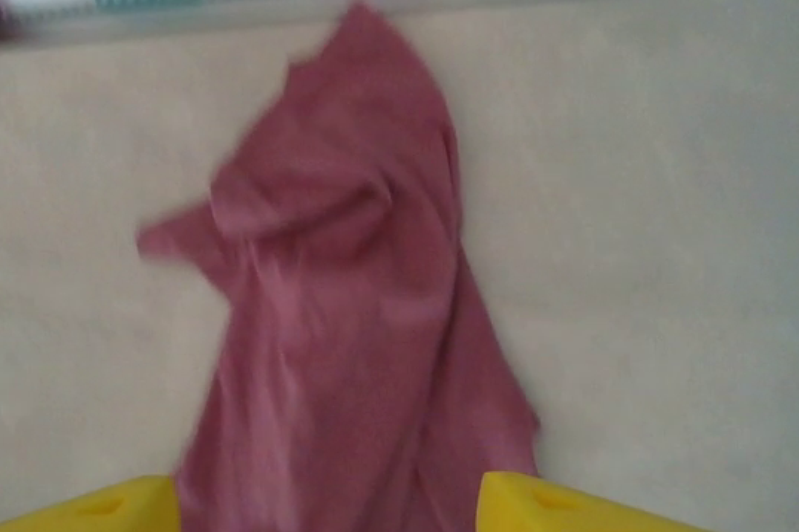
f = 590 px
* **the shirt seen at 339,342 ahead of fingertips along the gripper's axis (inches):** 8.6
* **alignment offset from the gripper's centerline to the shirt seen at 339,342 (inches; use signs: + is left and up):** -0.4, -4.2
